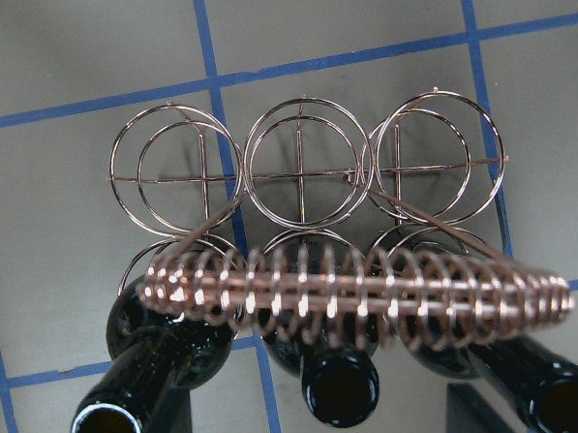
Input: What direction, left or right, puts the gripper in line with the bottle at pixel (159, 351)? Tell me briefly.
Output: Left for the bottle at pixel (159, 351).
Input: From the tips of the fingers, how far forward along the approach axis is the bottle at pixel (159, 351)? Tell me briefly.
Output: Around 3.8 cm forward.
